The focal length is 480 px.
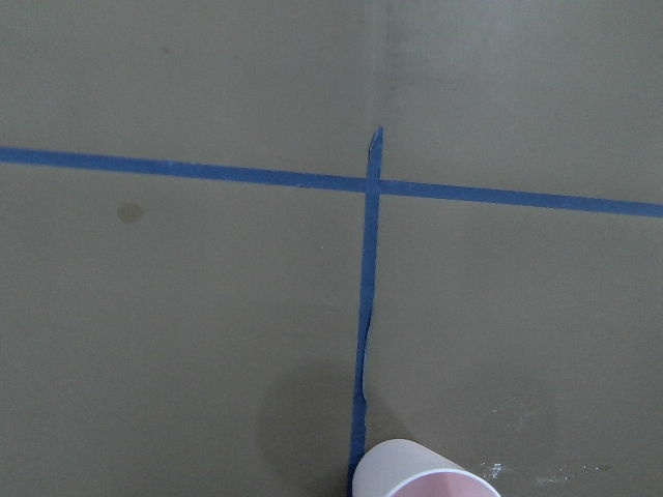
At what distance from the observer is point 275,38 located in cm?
32.2

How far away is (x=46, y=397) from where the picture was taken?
288mm

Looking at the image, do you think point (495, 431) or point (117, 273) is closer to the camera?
point (117, 273)

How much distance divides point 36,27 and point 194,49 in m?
0.097

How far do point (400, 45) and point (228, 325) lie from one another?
0.223m

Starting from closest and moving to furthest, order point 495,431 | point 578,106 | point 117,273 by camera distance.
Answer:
1. point 117,273
2. point 495,431
3. point 578,106

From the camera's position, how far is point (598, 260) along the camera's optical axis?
34.3cm

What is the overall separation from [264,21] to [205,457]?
0.933ft

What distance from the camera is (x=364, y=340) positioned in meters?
0.316

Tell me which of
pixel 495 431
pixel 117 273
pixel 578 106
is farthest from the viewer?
pixel 578 106

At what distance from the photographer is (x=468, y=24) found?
1.124 ft

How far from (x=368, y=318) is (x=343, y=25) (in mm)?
200

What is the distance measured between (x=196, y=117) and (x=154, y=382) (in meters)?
0.169

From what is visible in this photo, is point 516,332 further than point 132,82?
Yes

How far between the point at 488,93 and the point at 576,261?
0.439 feet

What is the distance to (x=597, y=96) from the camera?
0.352 meters

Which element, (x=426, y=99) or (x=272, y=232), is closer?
(x=272, y=232)

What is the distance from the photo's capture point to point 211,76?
1.033 feet

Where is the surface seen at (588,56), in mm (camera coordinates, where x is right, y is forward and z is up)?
(189, 353, 144)

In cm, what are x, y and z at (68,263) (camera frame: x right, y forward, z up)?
(-16.1, 29.5, -0.7)

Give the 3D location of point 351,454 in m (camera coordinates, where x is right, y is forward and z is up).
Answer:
(0.013, 0.309, -0.130)

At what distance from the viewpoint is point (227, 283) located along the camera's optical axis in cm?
30.7

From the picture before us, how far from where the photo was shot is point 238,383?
30.3cm
